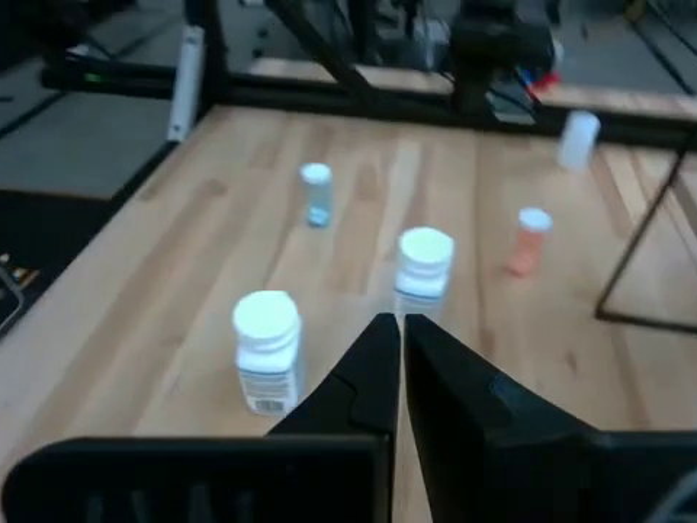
How far from the camera would you say the surface at 514,315 is?

Its depth is about 40.1cm.

How far away from the viewer does the surface at 658,70 sit?

I'd estimate 296.9cm.

So which is further, the surface at 477,324 or the surface at 648,163?

The more distant is the surface at 648,163.

Looking at this photo, is the surface at 103,172 farther from the camera than the surface at 124,352? Answer yes or no.

Yes

How much distance separates the camera from the surface at 642,318?

39.7cm.

If you stretched a string from the surface at 648,163 straight to the surface at 103,172, how long would it be?

Straight line: 225.9cm.

